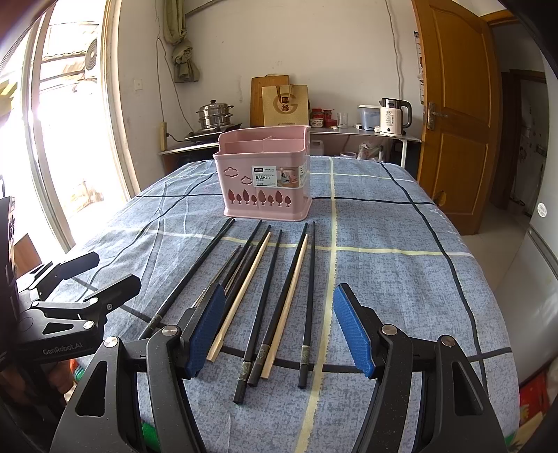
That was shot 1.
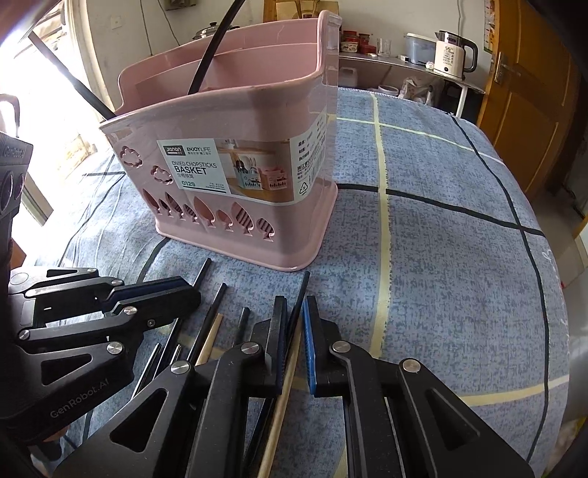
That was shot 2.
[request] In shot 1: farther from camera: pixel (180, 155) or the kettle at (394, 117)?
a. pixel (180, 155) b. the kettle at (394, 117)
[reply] a
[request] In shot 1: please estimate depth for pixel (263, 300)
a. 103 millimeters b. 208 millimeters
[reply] b
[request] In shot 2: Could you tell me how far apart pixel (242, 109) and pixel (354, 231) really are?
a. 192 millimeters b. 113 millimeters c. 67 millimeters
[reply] b
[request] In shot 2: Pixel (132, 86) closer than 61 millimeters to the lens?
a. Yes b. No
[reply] b
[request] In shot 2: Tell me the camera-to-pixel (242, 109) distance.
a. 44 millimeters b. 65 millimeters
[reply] b
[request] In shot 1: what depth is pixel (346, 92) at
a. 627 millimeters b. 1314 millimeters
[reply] b
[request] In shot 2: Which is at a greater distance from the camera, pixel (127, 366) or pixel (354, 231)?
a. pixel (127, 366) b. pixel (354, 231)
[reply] b
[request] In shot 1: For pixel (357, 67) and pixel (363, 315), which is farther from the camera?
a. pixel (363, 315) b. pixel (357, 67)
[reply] b
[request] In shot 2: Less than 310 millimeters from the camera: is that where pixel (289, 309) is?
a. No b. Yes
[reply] b
